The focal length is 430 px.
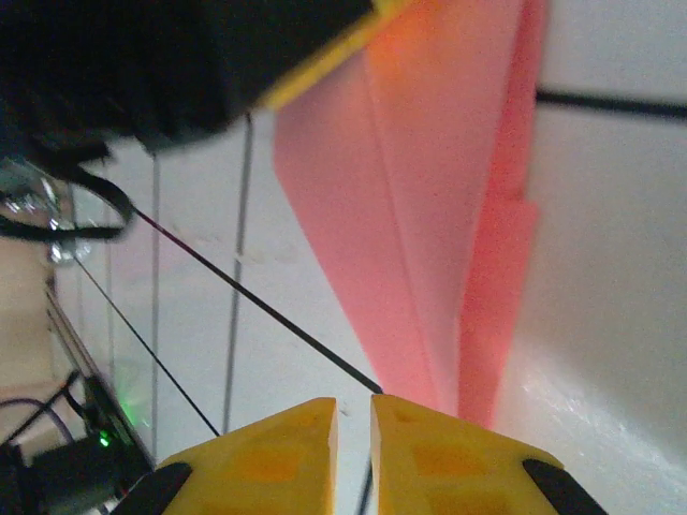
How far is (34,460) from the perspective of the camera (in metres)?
0.347

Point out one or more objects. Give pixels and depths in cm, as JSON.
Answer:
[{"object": "folded paper", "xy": [429, 215], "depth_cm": 12.4}]

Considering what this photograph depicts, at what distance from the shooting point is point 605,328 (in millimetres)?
95

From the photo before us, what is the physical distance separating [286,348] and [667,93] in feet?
0.506

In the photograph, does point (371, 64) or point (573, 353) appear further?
point (371, 64)

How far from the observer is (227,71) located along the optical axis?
0.260 feet

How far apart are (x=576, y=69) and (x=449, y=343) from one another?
0.253 feet

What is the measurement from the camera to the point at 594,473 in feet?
0.330

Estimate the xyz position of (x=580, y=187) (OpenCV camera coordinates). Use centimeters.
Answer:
(5.3, -1.7, 9.5)

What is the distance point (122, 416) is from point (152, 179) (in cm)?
24.9

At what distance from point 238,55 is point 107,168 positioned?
0.302 meters

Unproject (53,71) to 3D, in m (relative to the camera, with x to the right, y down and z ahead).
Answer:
(-0.053, -0.035, 0.076)

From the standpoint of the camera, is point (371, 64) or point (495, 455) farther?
point (371, 64)

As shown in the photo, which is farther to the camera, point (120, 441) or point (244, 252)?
point (120, 441)

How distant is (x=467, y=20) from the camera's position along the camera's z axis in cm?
10.8

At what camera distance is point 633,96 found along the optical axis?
0.085 meters

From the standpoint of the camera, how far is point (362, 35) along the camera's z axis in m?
0.095

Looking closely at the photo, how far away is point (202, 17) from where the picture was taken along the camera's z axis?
7.8 cm
